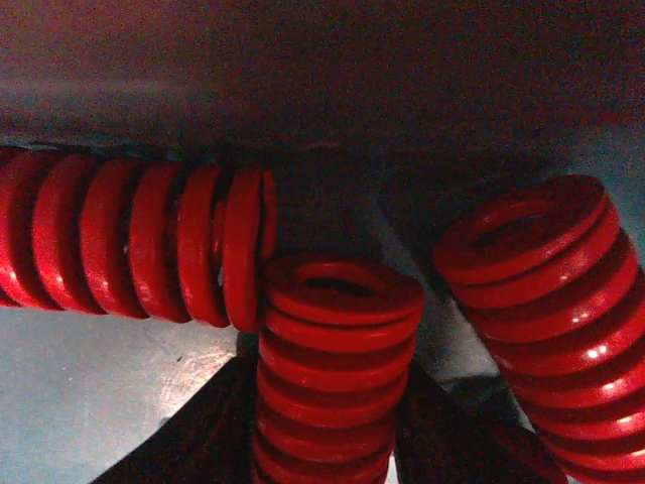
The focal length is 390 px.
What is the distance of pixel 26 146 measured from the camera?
0.277 ft

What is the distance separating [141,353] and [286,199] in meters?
0.053

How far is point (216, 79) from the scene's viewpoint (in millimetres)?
81

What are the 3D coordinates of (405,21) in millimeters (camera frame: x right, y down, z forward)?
(17, -43, 77)

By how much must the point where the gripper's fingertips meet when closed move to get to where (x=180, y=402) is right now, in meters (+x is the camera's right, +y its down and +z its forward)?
(-0.036, 0.009, 0.004)

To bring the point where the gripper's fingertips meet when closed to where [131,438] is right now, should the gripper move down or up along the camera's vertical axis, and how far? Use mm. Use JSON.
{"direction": "down", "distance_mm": 20}

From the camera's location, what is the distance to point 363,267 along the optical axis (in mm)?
79

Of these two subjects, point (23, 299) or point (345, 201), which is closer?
point (23, 299)

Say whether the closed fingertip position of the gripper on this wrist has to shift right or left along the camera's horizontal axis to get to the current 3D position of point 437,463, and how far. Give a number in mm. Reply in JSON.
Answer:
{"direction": "right", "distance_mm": 17}

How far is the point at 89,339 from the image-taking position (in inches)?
3.76

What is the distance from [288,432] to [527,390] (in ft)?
0.138

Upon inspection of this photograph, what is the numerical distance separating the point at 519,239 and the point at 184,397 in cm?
8.6

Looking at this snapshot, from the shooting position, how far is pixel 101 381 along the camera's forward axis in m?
0.099

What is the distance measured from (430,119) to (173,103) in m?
0.054

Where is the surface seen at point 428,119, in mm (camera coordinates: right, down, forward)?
(23, -25, 82)

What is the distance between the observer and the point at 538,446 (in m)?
0.086

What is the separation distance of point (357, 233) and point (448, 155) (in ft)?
0.084

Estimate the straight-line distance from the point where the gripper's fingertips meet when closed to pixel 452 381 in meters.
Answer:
0.032

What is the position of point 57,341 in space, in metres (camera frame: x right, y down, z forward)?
(-0.065, 0.025, 0.096)

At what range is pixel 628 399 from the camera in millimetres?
61

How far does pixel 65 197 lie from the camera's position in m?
0.061

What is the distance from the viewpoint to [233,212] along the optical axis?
6.3cm
